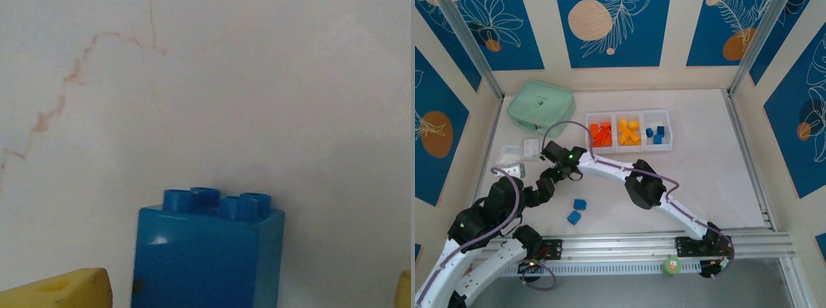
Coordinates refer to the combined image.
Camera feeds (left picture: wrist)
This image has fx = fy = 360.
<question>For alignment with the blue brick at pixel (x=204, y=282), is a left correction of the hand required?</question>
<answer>Yes.</answer>
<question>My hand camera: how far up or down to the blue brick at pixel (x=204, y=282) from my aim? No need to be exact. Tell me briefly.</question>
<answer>A correction of 9 millimetres up.</answer>
